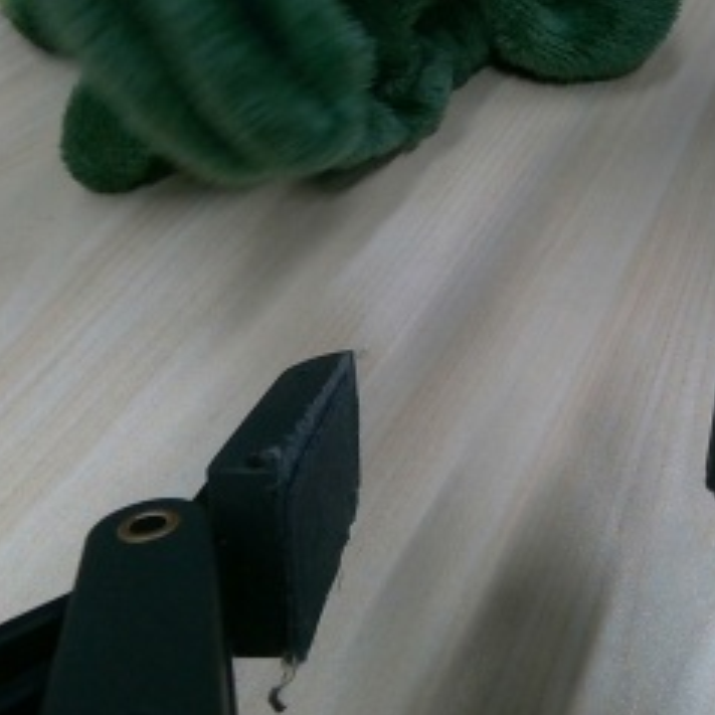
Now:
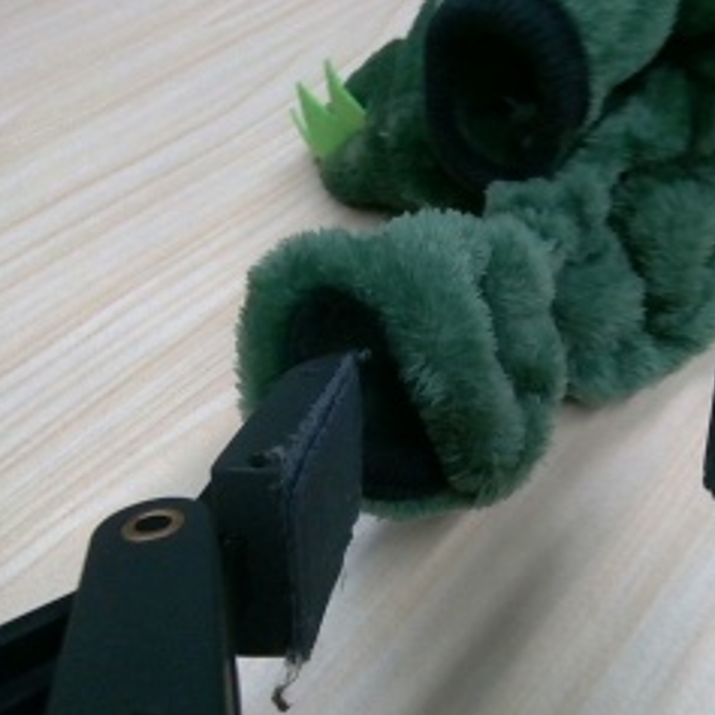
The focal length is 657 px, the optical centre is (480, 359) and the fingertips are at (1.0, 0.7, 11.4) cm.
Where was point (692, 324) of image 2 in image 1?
[418, 88]
